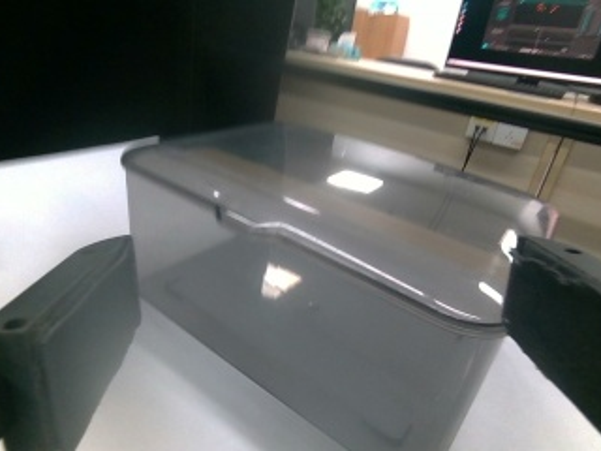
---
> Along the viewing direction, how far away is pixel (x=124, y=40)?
approximately 49.1 inches
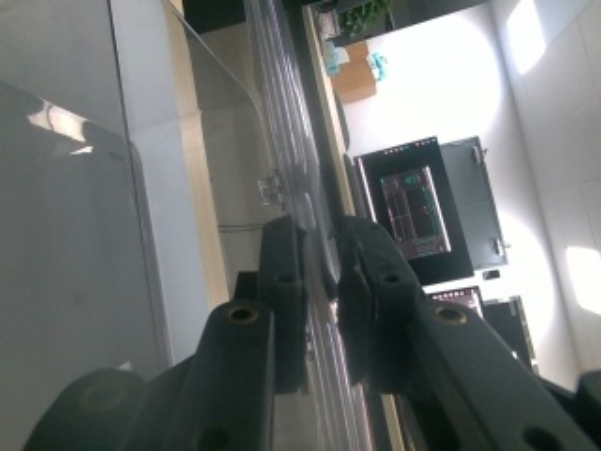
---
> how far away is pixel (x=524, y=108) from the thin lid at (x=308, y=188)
approximately 179.6 inches
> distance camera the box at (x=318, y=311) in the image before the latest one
approximately 7.7 inches
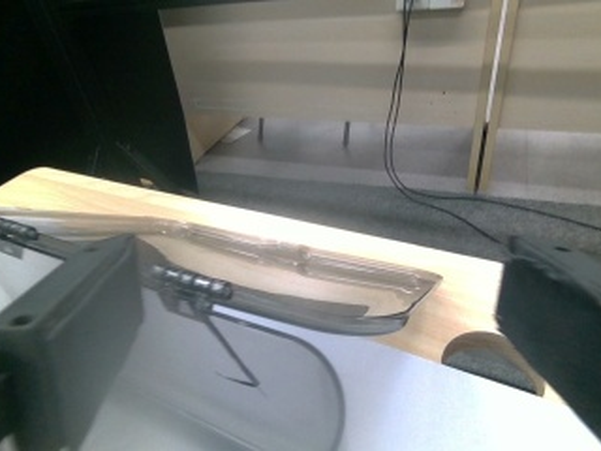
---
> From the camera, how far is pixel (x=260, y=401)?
approximately 8.0 inches
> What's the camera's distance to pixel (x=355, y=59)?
approximately 49.0 inches
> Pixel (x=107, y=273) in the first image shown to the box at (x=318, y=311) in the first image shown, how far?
approximately 5.2 inches
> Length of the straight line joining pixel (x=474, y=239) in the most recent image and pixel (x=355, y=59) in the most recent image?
approximately 25.7 inches
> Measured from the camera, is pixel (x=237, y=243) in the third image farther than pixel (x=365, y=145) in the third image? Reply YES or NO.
NO
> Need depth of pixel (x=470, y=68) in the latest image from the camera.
approximately 45.0 inches
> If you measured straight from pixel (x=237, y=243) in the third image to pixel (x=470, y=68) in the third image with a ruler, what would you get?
approximately 41.6 inches
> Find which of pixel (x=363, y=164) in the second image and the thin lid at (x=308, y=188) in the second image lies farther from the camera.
pixel (x=363, y=164) in the second image
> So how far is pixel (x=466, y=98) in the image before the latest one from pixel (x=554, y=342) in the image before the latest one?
approximately 98.6 inches
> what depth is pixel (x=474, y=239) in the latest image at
approximately 49.0 inches
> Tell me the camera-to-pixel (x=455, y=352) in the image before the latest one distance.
approximately 2.5 inches
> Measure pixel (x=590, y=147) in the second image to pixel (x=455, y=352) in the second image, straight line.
approximately 153.9 inches
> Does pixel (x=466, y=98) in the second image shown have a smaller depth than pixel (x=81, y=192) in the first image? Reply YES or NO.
NO
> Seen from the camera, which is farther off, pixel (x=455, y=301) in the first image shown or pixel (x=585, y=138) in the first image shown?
pixel (x=585, y=138) in the first image shown
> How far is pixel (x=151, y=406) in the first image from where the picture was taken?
approximately 8.2 inches
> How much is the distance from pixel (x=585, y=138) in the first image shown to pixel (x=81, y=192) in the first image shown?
approximately 40.0 inches
